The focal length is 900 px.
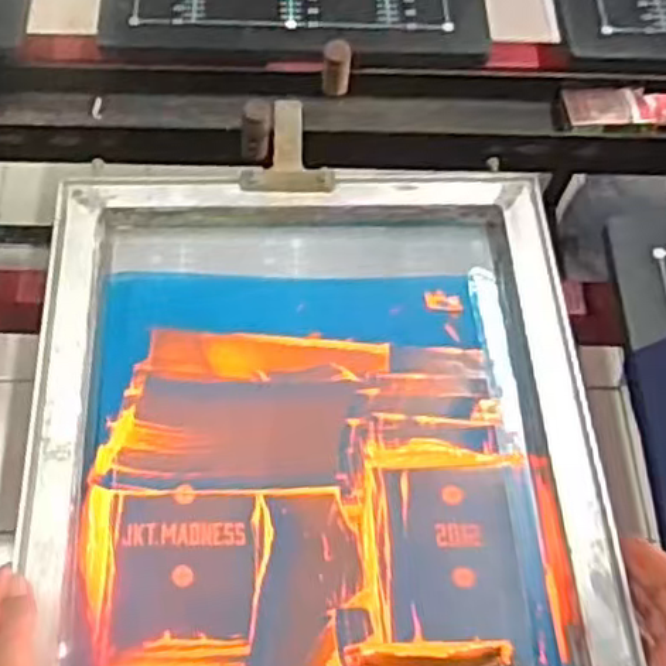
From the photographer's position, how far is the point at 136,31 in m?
0.92

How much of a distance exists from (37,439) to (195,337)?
0.516 feet

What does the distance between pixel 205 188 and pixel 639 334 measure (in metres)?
0.39

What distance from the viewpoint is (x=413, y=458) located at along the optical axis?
0.69 m

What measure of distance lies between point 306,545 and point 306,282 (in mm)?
237

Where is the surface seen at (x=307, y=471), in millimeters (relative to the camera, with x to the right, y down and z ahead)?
(-20, 105, 675)

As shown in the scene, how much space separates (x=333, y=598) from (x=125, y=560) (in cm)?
14.9

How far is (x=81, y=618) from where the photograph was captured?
585mm

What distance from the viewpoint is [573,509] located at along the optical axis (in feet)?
2.12

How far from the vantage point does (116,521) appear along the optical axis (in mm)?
633

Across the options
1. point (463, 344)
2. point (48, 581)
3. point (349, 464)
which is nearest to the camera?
point (48, 581)

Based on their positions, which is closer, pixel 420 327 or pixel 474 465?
pixel 474 465

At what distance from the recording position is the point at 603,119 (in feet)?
2.91

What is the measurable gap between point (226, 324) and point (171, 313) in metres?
0.05

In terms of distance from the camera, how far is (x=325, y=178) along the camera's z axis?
804mm

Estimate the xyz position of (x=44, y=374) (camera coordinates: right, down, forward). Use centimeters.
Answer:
(-22.1, 3.2, 67.2)

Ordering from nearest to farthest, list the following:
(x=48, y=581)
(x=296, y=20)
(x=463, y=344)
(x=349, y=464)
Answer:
(x=48, y=581), (x=349, y=464), (x=463, y=344), (x=296, y=20)

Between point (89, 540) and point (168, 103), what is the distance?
44.5cm

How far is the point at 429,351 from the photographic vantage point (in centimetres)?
74.7

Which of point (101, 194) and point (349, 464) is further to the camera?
point (101, 194)

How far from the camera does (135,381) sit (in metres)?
0.71

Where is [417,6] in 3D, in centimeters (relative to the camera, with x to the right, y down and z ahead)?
(8.1, -32.5, 96.5)
